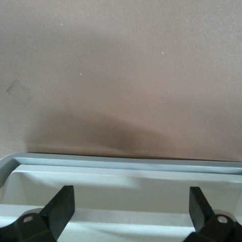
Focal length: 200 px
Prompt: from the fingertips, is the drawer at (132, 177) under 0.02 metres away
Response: no

